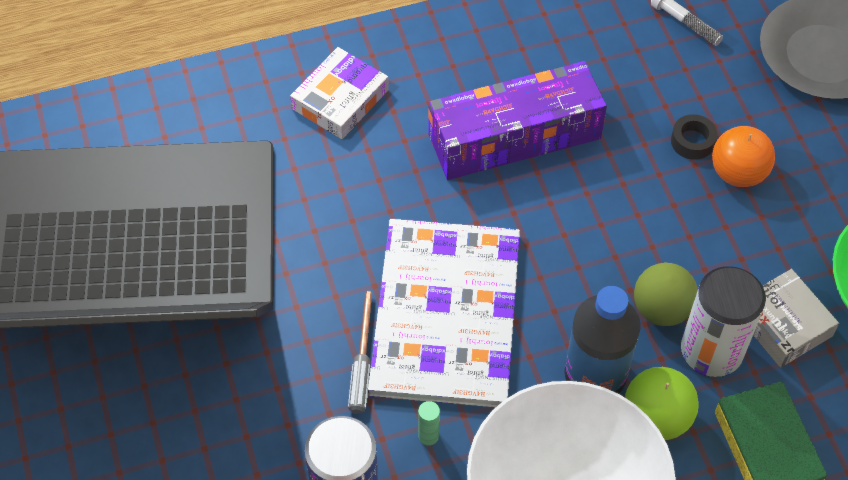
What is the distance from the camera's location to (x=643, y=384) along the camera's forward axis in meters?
1.458

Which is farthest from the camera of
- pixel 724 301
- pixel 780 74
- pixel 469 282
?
pixel 780 74

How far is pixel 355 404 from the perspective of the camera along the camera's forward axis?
4.904 feet

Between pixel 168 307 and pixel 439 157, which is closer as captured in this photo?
pixel 168 307

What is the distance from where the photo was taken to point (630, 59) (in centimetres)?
175.4

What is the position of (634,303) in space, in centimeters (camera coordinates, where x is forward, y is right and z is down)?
(157.8, 22.6, 6.8)

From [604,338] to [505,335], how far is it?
150 millimetres

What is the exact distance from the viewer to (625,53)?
5.769 feet

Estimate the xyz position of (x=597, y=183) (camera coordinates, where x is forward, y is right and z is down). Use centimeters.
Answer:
(165.9, 19.6, -6.4)

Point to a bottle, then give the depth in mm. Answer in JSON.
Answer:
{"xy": [603, 340], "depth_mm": 1420}

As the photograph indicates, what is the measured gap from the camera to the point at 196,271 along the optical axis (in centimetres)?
158.2

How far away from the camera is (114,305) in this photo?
156.1 centimetres

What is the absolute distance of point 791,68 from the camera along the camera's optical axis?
1.739 meters

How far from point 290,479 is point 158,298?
25.0cm

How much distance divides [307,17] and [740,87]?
122.0cm

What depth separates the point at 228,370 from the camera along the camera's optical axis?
1534mm

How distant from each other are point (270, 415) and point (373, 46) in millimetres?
494

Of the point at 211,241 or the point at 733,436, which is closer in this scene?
the point at 733,436

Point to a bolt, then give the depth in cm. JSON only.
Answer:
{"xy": [688, 20], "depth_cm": 176.3}
